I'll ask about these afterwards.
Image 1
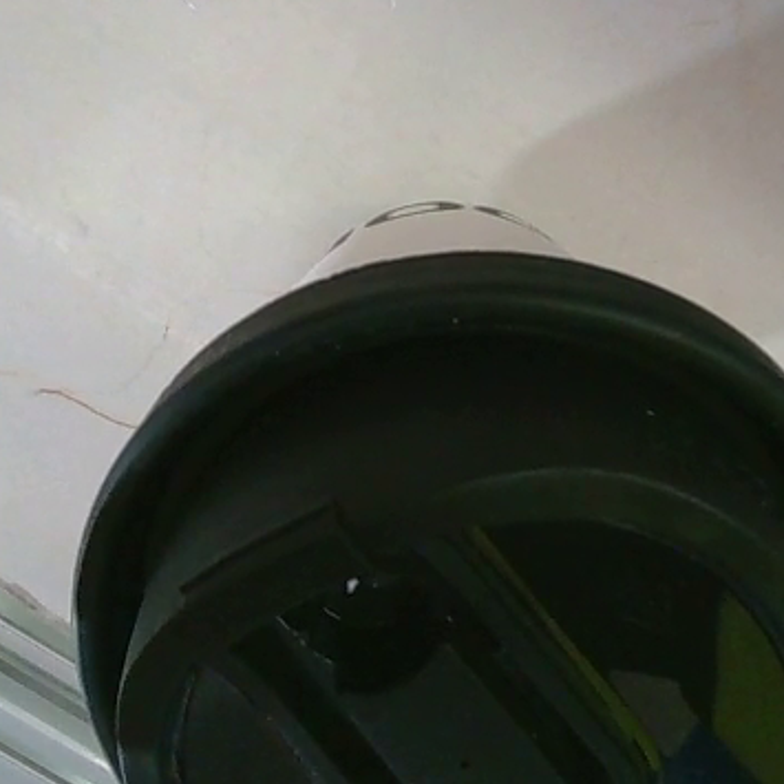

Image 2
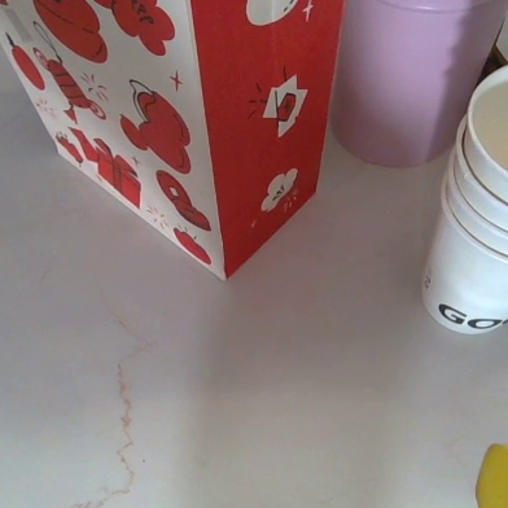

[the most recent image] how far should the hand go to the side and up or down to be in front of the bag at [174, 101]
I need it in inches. Shift it 0.9 in to the left and 1.7 in up.
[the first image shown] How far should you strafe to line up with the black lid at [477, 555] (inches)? 0.4 in to the right.
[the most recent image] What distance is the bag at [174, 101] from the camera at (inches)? The bag at [174, 101] sits about 9.8 in away.
